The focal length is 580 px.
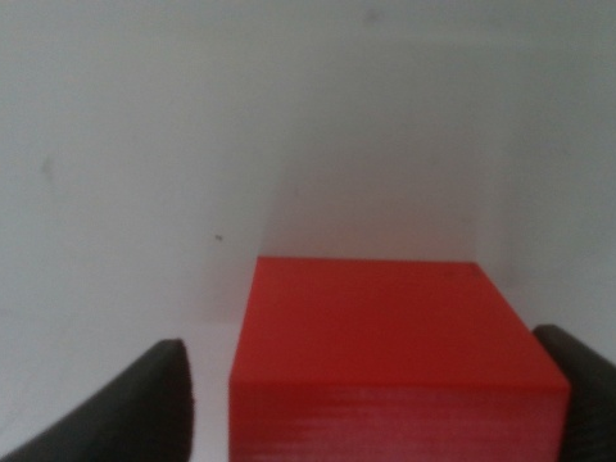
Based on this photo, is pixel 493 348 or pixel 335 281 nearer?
pixel 493 348

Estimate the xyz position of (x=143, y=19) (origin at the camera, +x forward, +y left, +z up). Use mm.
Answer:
(129, 36, 46)

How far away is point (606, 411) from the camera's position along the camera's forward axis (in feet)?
0.28

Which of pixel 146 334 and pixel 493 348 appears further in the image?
pixel 146 334

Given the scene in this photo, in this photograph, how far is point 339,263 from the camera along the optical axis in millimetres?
143

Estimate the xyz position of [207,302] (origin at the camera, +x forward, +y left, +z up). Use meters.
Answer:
(0.146, 0.025, -0.018)

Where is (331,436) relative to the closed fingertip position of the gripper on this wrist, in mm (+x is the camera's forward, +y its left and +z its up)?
(-23, 8, -3)

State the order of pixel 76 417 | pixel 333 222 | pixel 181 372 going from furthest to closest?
1. pixel 333 222
2. pixel 181 372
3. pixel 76 417

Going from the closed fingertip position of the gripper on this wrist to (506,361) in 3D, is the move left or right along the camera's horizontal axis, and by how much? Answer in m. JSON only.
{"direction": "right", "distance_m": 0.024}

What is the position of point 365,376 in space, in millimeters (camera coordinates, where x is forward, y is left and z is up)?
(95, -9, -24)

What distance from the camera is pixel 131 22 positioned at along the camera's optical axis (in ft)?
0.42

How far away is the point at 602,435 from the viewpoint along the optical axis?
0.09 m

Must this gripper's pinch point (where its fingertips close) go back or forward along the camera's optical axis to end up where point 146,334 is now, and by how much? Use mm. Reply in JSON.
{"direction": "forward", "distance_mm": 29}

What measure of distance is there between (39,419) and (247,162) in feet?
0.28

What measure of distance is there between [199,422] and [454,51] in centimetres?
11.3

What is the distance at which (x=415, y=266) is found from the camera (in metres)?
0.14

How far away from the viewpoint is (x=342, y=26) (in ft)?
0.44

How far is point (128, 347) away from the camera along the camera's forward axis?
14.9cm

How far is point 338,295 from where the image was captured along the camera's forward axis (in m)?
0.12

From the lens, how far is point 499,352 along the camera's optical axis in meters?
0.10

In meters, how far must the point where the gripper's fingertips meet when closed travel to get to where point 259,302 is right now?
0.03

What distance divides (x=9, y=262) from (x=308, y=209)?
0.234 feet

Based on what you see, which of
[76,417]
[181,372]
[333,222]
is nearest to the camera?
[76,417]

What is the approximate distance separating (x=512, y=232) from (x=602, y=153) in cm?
2.9

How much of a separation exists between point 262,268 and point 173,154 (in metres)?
0.03

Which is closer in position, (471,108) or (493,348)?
(493,348)
